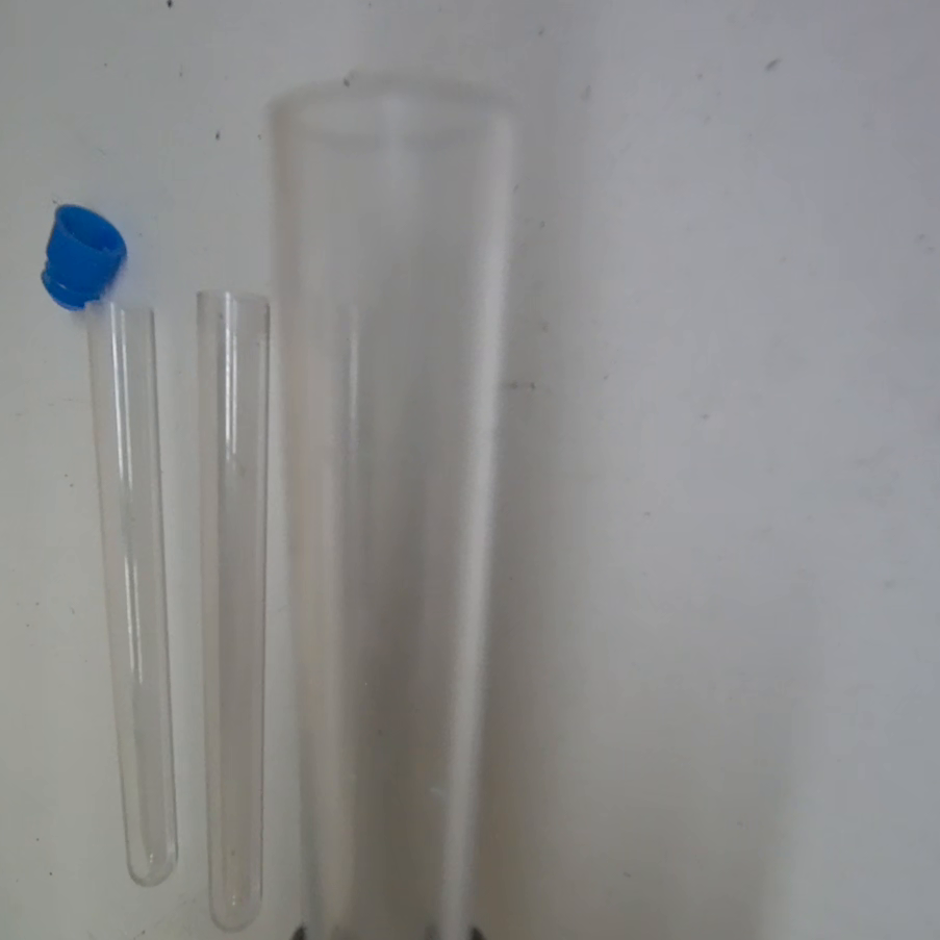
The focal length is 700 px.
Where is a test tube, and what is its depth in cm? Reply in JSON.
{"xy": [117, 326], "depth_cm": 18.1}
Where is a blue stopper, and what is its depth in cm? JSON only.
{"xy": [82, 252], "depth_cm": 16.9}
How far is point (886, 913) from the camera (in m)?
0.109
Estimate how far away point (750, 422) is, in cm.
10.7
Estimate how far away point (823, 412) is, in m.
0.102
